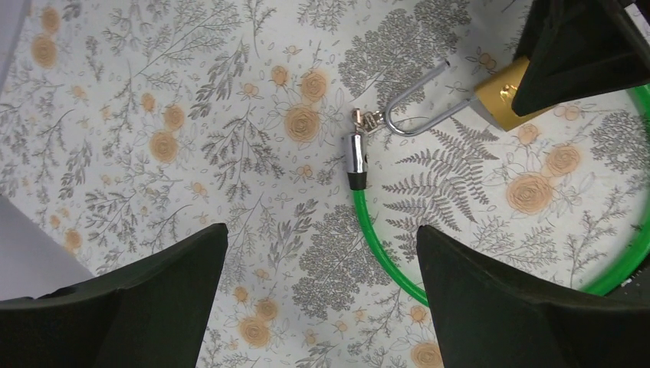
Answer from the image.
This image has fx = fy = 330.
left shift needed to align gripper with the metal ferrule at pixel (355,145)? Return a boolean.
false
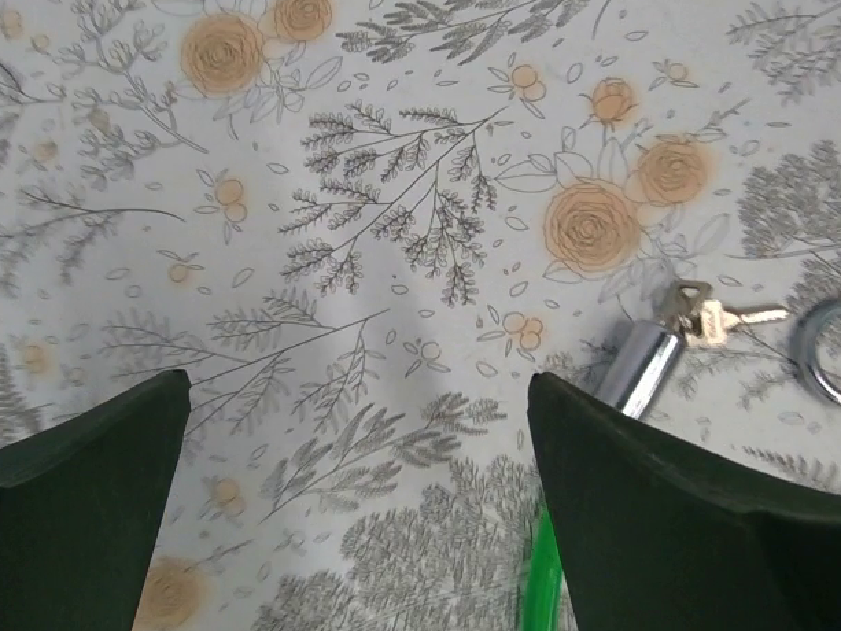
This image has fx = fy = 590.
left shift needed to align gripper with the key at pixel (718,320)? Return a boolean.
false
